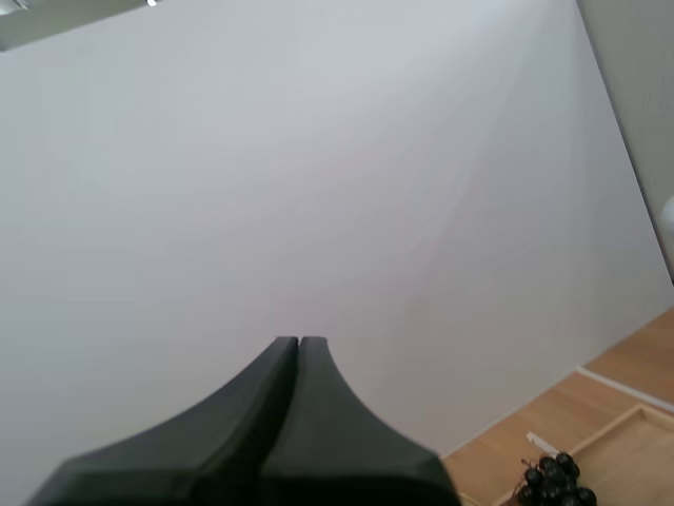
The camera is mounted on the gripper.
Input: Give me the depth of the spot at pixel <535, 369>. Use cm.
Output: 71 centimeters
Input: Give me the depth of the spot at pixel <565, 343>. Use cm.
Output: 72 centimeters
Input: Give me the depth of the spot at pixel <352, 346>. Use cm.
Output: 62 centimeters
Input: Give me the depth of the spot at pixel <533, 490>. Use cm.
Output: 49 centimeters
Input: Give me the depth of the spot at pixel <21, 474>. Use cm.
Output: 52 centimeters
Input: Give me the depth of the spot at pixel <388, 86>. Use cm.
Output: 59 centimeters
